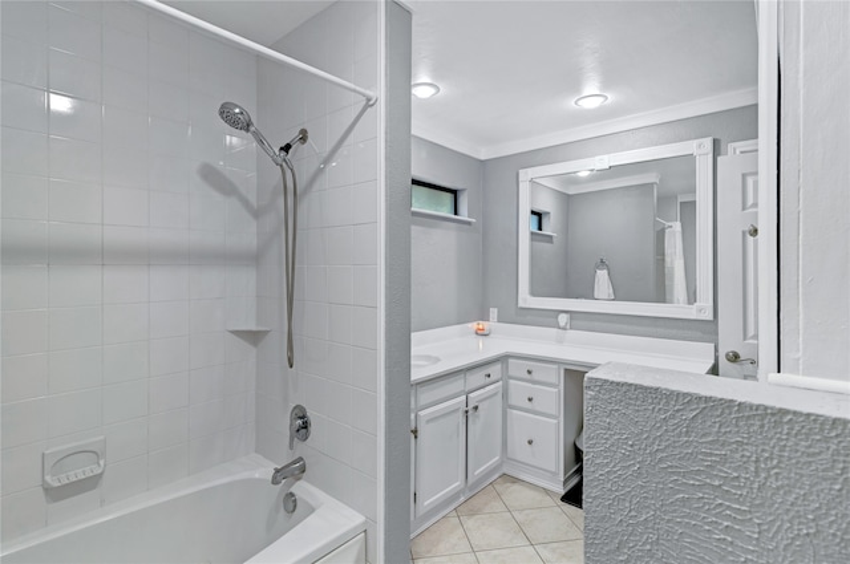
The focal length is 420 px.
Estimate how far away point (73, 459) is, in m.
1.56
